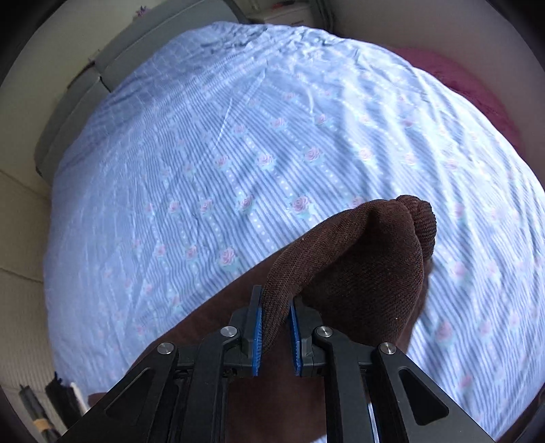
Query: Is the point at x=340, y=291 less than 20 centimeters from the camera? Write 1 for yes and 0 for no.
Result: 1
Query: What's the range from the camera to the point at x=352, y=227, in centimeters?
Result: Maybe 11.4 centimeters.
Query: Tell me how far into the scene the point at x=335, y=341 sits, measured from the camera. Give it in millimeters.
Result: About 68 millimeters.
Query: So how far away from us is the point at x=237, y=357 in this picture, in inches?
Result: Approximately 2.6 inches.
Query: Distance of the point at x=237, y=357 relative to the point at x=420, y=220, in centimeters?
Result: Close to 14.1 centimeters.
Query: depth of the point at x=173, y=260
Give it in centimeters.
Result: It's about 26.0 centimeters away.
